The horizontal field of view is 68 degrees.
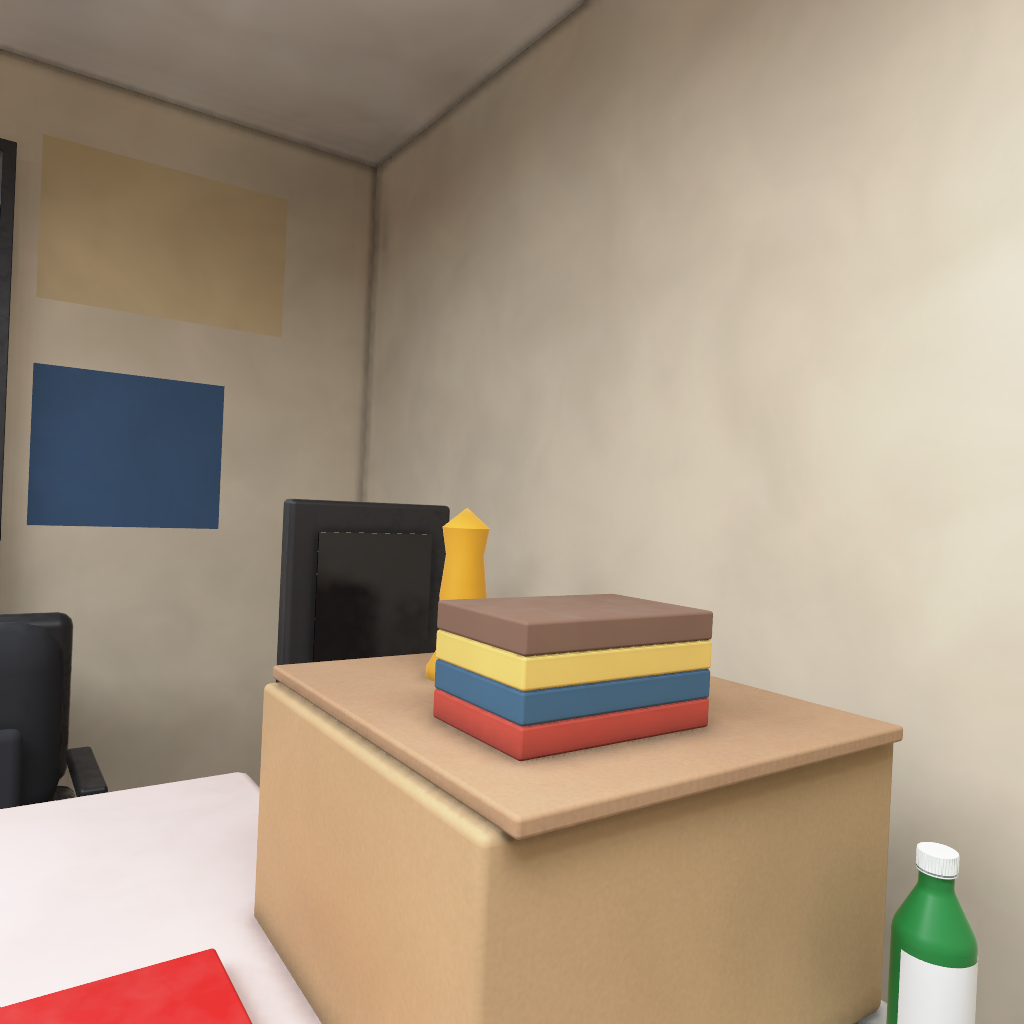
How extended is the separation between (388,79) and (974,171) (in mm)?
1870

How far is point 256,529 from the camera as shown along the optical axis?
285.9cm

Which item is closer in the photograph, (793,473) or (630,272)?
(793,473)

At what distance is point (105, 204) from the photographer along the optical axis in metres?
2.542

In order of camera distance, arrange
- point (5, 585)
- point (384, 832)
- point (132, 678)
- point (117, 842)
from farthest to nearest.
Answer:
point (132, 678), point (5, 585), point (117, 842), point (384, 832)

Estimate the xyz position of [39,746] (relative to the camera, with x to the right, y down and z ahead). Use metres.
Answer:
(-1.119, 0.555, 1.808)

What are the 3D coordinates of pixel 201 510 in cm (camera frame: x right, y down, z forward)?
(-111.7, -0.5, 274.5)

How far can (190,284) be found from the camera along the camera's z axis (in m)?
2.700

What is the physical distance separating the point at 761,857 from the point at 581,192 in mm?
1692

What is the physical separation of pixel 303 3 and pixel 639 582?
5.913 feet

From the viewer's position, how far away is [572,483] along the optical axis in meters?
1.997

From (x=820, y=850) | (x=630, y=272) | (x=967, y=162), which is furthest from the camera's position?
(x=630, y=272)

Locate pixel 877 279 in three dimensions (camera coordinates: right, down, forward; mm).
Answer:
(637, -405, 1330)

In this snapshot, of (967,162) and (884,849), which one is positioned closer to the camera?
(884,849)

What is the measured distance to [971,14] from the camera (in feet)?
3.989

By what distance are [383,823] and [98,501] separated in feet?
7.236

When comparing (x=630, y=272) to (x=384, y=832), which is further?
(x=630, y=272)

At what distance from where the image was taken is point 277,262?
2.872 meters

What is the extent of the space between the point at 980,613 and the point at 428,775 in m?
0.916

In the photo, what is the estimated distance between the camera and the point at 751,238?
1.553 meters

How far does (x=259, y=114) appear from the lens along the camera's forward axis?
2700mm

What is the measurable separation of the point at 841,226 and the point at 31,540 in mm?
2469

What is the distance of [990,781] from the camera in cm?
115.5
